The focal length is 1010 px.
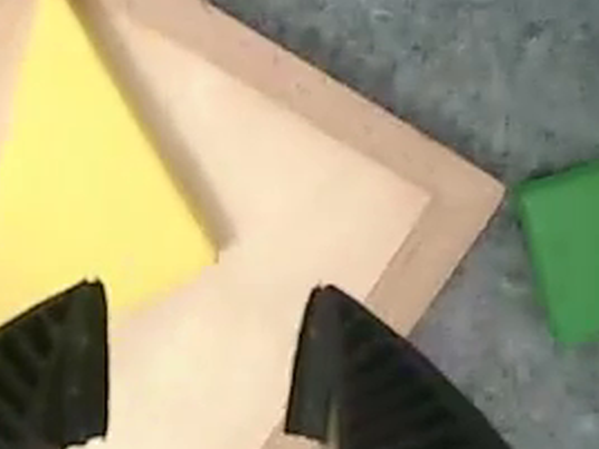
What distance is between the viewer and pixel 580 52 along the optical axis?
0.196 m

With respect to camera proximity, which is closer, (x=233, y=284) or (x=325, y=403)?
(x=325, y=403)

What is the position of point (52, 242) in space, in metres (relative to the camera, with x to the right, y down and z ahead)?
(-0.050, 0.004, 0.200)

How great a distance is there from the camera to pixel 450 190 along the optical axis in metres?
0.198

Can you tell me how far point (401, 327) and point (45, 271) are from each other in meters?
0.073

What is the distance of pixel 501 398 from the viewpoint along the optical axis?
0.221 meters

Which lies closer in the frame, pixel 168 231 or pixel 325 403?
pixel 325 403

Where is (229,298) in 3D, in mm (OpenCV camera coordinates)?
(-15, 15, 210)

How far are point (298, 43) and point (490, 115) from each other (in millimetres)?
40

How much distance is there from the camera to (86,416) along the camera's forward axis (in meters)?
0.120

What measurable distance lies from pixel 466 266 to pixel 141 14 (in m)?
0.082

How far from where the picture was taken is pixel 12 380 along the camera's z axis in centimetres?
10.8

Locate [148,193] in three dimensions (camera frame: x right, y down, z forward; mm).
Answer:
(-30, -6, 199)

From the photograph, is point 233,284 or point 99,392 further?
point 233,284

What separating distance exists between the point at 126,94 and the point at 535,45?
0.079m

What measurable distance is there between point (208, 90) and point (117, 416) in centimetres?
7.3

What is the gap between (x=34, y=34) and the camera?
0.627 ft

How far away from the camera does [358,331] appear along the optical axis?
12.1 centimetres

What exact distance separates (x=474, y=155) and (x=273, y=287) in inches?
1.90

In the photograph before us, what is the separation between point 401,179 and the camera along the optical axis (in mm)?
202

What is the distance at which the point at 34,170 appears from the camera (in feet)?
0.644
